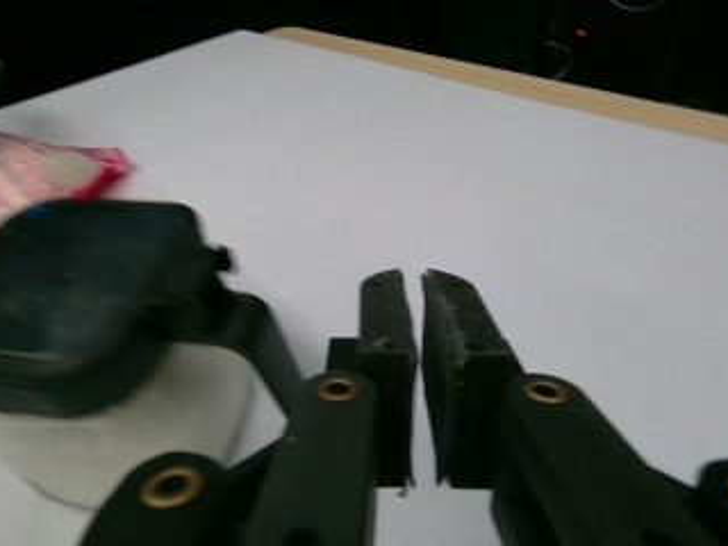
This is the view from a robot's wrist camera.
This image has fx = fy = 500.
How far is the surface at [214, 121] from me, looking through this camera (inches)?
17 in
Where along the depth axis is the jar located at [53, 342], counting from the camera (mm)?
122 mm
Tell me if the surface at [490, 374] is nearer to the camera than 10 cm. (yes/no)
Yes
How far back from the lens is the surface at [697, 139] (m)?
0.33 m
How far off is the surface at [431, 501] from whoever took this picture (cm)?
17 cm
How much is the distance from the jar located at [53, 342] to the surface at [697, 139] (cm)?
38 cm
